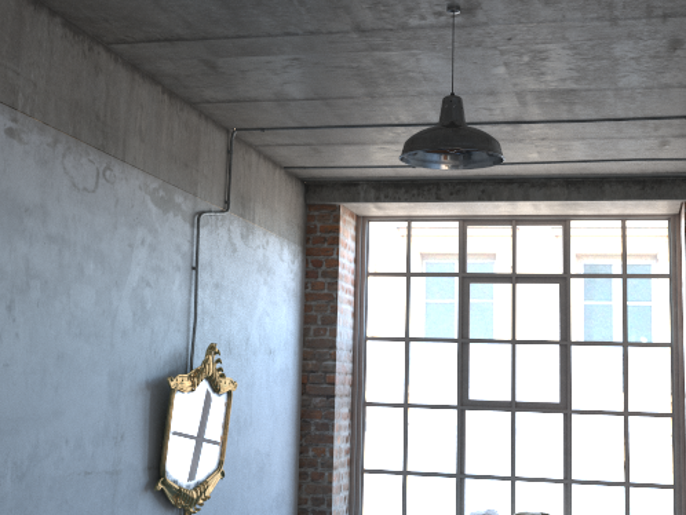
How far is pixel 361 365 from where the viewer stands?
11.4 metres

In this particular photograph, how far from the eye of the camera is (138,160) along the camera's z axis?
7134mm

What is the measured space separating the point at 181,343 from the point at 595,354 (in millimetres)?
4545

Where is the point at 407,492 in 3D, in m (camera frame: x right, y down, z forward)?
(0.57, 2.11, 11.23)

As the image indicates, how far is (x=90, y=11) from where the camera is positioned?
19.9 feet

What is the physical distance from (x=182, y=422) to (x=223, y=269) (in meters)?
1.39

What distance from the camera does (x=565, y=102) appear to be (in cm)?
773

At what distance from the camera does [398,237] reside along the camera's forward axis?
1152 cm

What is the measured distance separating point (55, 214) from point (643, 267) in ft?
21.0

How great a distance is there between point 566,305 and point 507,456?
145 centimetres

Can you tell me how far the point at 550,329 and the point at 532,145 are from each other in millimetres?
2560

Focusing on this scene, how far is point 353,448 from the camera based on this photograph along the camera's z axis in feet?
37.0

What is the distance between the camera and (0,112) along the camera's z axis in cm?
554

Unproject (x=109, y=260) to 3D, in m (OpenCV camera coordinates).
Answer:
(-1.30, 0.02, 6.75)

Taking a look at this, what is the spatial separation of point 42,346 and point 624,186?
5.81 m

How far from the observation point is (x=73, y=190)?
6.29m

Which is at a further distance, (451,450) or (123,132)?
(451,450)

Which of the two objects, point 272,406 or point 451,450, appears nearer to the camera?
point 272,406

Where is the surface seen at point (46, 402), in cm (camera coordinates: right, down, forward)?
(-147, 72, 603)

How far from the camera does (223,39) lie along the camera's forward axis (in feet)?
21.4

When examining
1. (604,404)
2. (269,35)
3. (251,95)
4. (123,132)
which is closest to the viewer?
(269,35)

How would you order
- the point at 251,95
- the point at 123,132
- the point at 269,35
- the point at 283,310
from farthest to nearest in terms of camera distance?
the point at 283,310
the point at 251,95
the point at 123,132
the point at 269,35

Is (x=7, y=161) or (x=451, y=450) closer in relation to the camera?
(x=7, y=161)
